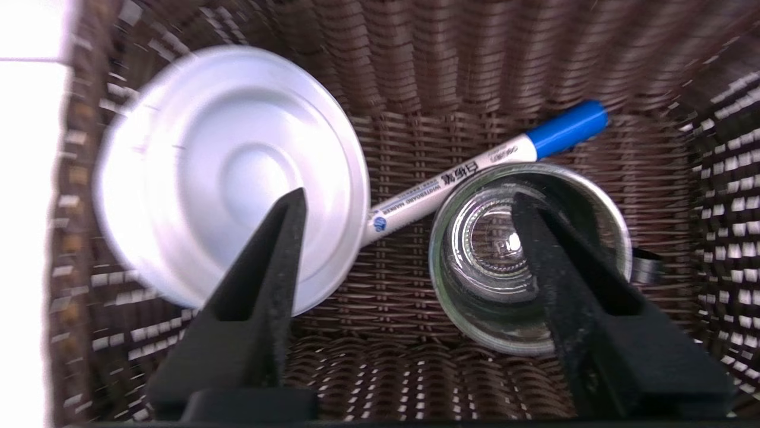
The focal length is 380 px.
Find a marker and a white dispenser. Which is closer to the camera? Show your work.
Marker: at (431, 194), depth ≈ 20.5 cm
White dispenser: at (231, 178), depth ≈ 15.5 cm
Comparison: 15.5 < 20.5
Closer to the camera: white dispenser
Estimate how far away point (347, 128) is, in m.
0.184
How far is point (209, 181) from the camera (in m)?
0.145
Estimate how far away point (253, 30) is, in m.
0.168
